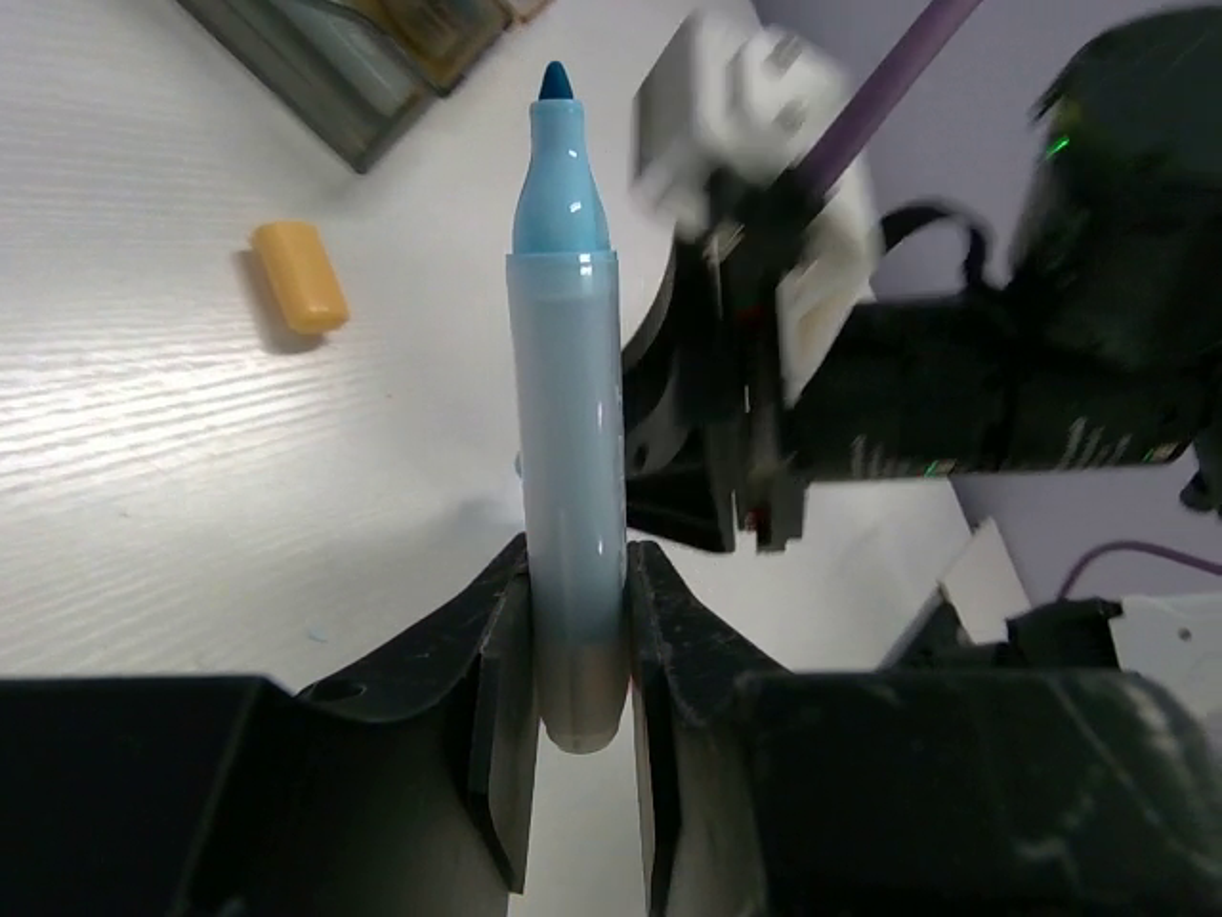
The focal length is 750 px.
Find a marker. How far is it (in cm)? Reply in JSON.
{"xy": [562, 268], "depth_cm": 10.5}
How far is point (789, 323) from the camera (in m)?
0.175
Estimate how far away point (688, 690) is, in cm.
3.4
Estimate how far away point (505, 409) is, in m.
0.342
